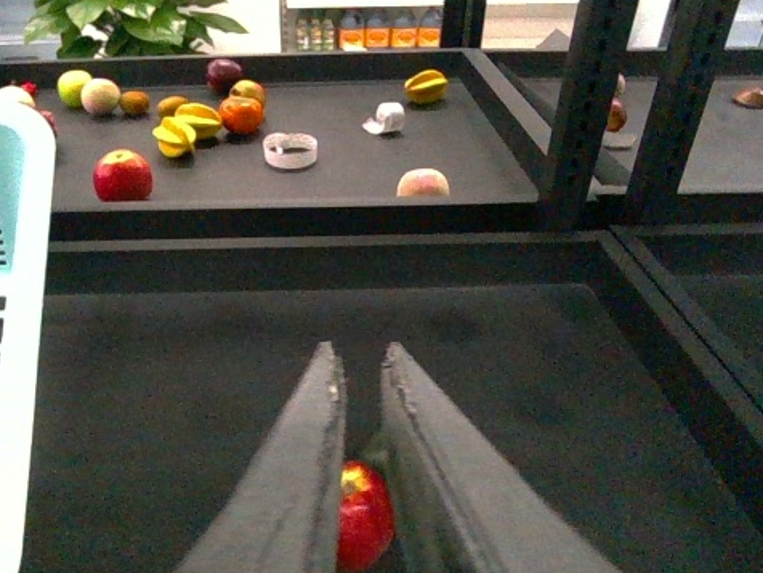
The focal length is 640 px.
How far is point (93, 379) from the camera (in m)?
0.704
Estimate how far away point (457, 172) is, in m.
1.113
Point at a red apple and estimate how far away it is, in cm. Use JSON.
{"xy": [122, 175], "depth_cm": 101.8}
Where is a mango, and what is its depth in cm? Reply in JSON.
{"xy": [425, 87], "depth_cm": 136.2}
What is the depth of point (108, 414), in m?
0.662
